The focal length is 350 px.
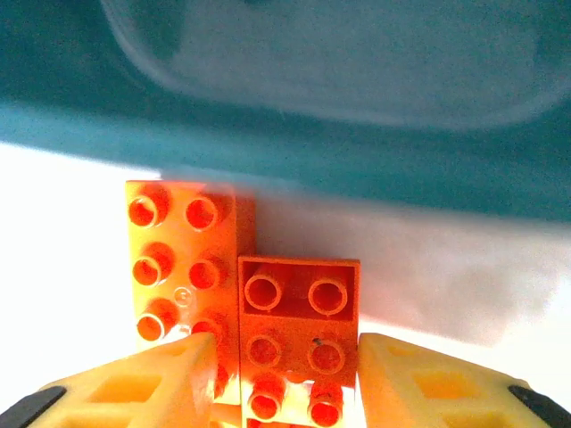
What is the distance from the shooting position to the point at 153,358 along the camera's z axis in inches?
2.95

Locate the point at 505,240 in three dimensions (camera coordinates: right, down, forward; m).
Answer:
(0.062, 0.006, 0.098)

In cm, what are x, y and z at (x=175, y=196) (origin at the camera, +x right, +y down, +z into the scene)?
(-2.9, -0.6, 9.1)

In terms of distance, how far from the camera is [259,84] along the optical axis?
10.1cm

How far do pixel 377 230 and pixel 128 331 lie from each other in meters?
0.093

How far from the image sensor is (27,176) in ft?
0.398

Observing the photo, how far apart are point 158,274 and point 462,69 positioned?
9.6 cm

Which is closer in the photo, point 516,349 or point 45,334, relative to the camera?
point 516,349

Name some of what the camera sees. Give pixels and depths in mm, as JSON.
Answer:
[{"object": "orange lego", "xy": [297, 312], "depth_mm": 90}]

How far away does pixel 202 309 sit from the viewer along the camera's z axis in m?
0.094

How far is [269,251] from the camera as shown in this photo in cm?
11.0

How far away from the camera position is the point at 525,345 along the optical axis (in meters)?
0.101

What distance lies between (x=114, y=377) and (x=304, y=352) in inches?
1.74

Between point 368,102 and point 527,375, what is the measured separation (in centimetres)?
9.3

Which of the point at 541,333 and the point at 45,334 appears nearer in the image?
the point at 541,333

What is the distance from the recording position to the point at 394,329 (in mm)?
107

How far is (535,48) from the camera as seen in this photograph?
88 mm
